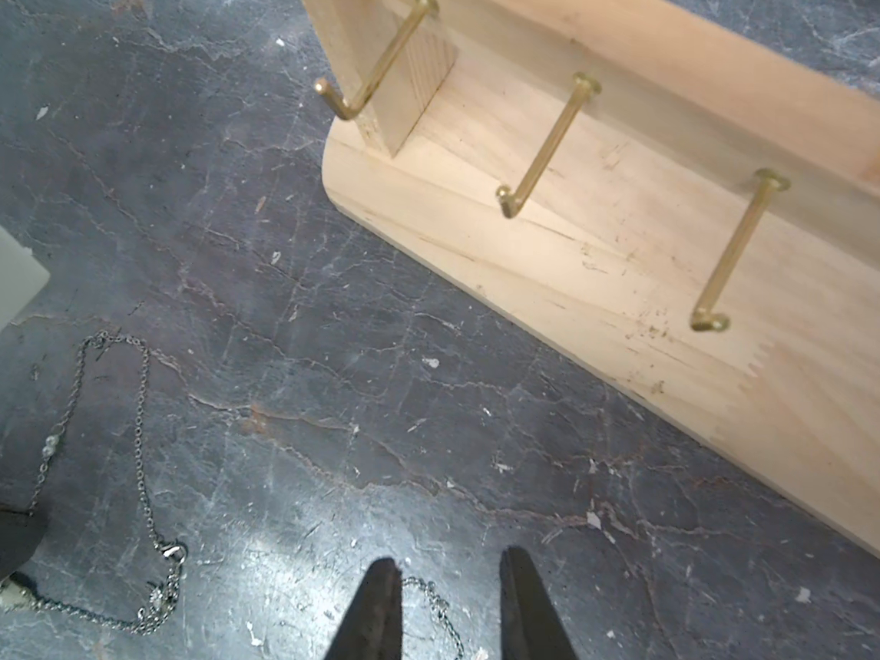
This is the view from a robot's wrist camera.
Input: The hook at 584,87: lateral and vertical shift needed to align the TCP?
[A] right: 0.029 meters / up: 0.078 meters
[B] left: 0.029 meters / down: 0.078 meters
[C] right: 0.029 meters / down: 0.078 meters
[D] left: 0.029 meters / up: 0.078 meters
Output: A
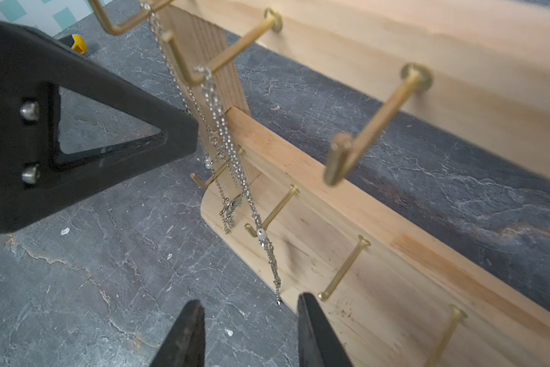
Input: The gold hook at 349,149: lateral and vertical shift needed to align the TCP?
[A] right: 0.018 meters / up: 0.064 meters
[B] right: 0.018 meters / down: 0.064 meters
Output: A
